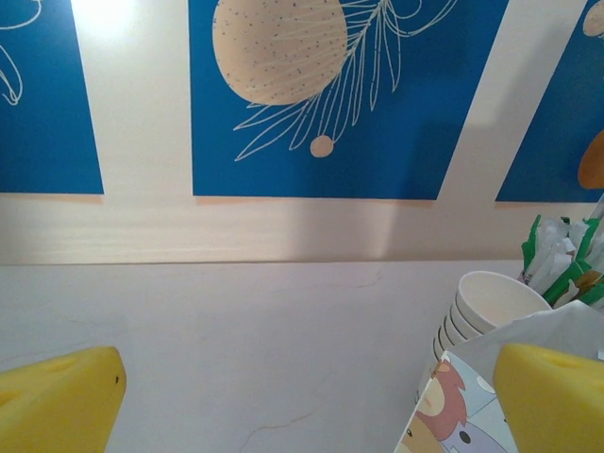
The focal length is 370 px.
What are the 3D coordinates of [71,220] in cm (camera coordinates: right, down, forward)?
(-34.1, -0.8, 54.2)

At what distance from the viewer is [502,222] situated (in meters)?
0.725

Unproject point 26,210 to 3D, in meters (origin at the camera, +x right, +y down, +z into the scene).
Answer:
(-0.392, -0.021, 0.522)

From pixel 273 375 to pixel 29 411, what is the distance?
1.409ft

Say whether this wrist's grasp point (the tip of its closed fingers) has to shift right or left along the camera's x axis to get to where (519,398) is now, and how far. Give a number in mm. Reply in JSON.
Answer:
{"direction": "right", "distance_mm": 48}

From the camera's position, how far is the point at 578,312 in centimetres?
22.7

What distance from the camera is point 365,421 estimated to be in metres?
0.429

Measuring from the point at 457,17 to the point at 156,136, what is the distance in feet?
1.434

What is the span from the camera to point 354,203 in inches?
24.76

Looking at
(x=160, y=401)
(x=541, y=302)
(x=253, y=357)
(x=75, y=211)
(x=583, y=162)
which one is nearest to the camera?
(x=541, y=302)

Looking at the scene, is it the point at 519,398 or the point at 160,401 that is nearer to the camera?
the point at 519,398

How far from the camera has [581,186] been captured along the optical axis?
71.6 cm

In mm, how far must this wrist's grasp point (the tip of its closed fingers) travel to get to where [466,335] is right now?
298

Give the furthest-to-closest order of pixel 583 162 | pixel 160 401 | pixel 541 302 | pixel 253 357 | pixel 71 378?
pixel 583 162, pixel 253 357, pixel 160 401, pixel 541 302, pixel 71 378

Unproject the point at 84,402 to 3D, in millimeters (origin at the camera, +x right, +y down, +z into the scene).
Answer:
(-47, 38, 79)

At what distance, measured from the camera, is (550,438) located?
0.243 ft

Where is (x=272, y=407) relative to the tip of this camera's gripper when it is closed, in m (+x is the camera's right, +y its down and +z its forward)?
(-0.037, 0.176, 0.335)

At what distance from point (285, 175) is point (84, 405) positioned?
1.668 ft

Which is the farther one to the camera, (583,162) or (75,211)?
(583,162)

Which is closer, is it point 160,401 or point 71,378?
point 71,378

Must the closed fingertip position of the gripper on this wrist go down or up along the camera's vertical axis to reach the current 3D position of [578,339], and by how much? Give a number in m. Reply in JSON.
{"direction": "down", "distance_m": 0.036}

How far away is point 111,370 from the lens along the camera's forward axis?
0.090m

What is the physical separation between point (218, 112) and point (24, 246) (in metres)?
0.359

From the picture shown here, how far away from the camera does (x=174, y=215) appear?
0.572 m

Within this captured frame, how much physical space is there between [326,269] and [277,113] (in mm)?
282

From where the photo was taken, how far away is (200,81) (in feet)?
1.560
